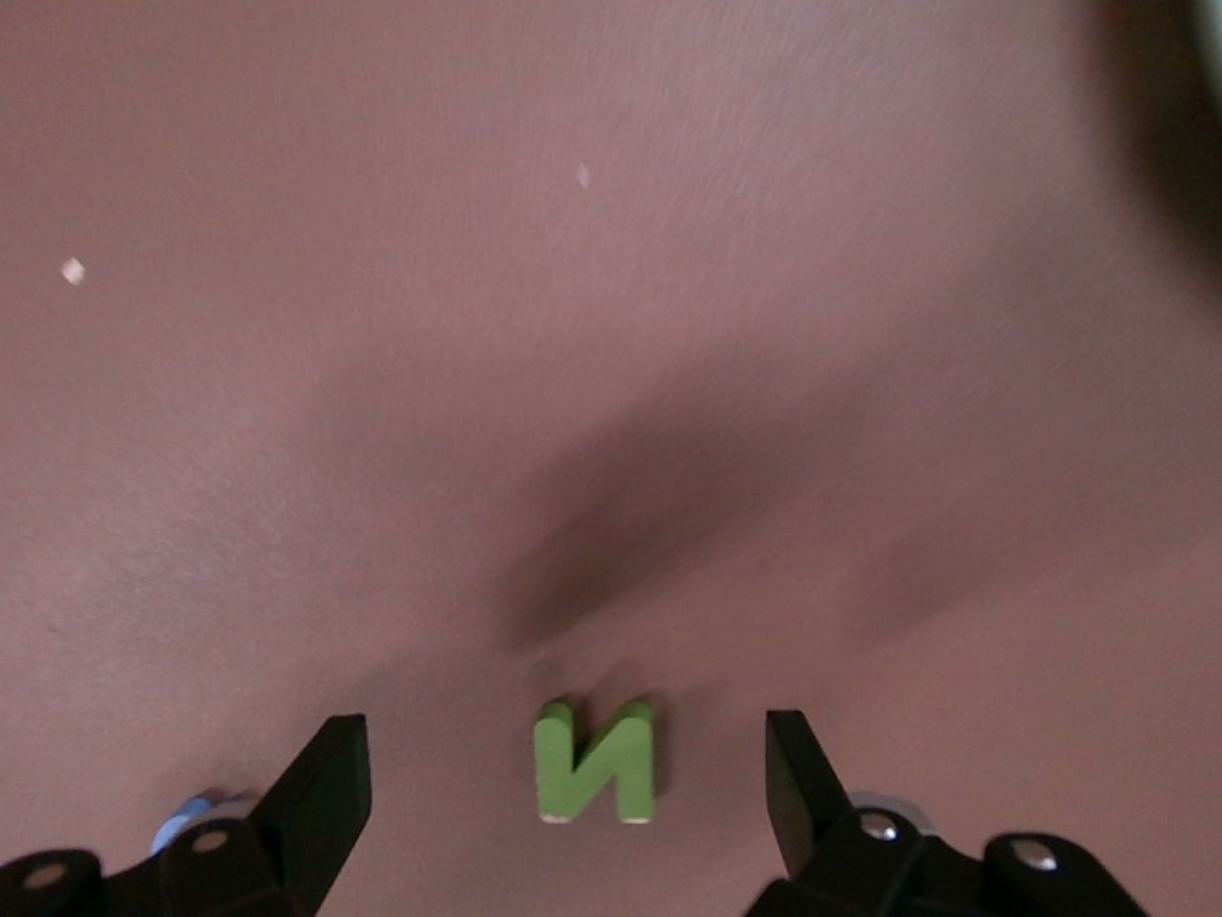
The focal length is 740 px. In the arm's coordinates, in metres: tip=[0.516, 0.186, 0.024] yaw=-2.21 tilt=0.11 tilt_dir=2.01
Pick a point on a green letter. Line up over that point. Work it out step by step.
Green letter: pixel (617, 755)
Spot straight below the gripper: (578, 670)
Gap right in the image ≈ 0.010 m
Gap up in the image ≈ -0.021 m
Image right, in the arm's axes = (cos(yaw), sin(yaw)) = (cos(-2.21), sin(-2.21)) = (-0.597, -0.803)
Image up, in the arm's axes = (-sin(yaw), cos(yaw)) = (0.803, -0.597)
Move = gap right × image right + gap up × image up = 0.010 × (-0.597, -0.803) + (-0.021) × (0.803, -0.597) = (-0.023, 0.005) m
Target = tip + move = (0.516, 0.186) + (-0.023, 0.005) = (0.493, 0.191) m
Distance to move = √((-0.023)² + 0.005²) = 0.024 m
Already lined up (within 0.02 m)? 0.024 ≥ 0.02, so no
